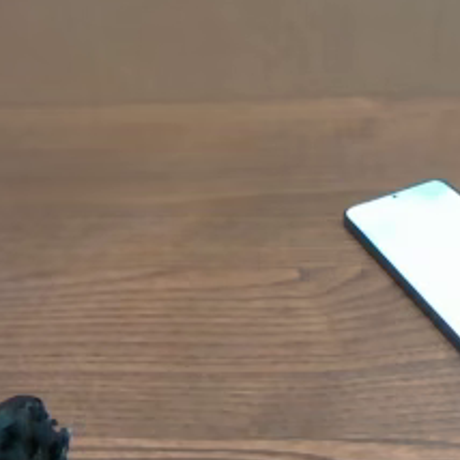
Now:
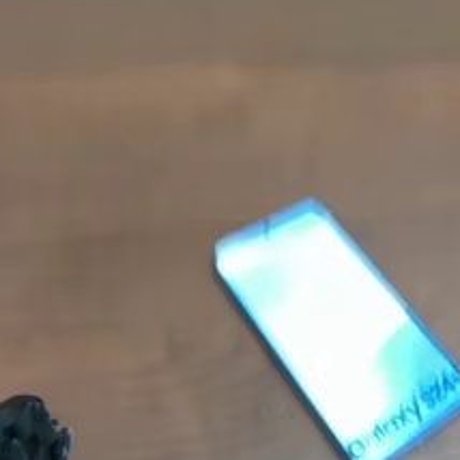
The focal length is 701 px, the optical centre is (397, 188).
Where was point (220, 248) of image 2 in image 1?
[351, 209]
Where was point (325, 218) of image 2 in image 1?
[451, 190]
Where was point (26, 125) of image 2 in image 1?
[193, 134]
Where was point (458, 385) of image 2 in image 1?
out of view
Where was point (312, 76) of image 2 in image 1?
[440, 103]
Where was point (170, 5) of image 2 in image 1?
[320, 43]
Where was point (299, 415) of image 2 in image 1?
[421, 322]
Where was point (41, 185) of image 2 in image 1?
[201, 168]
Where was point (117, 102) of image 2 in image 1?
[269, 119]
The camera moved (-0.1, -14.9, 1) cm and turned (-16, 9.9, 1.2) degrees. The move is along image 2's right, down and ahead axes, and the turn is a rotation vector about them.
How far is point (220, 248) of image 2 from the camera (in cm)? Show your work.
In image 1: (351, 209)
Lens distortion: small
Without the rotation = (351, 209) rotated by (16, -9.9, -1.2) degrees = (221, 9)
Parallax in y = 9 - 248 = -239 px
Pixels from centre = 9 - 188 = -179 px
Depth = (focal length * move down - pixels from centre * move ahead) / parallax = (701 * (-14.9) - (-179) * 1) / (-239) = (-10444.9 - (-179)) / (-239) = -10265.9 / (-239) = 43.0 cm
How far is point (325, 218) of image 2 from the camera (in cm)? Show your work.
In image 1: (451, 190)
Lens distortion: small
Without the rotation = (451, 190) rotated by (16, -9.9, -1.2) degrees = (326, -11)
Parallax in y = -11 - 218 = -229 px
Pixels from centre = -11 - 188 = -199 px
Depth = (focal length * move down - pixels from centre * move ahead) / parallax = (701 * (-14.9) - (-199) * 1) / (-229) = (-10444.9 - (-199)) / (-229) = -10245.9 / (-229) = 44.7 cm
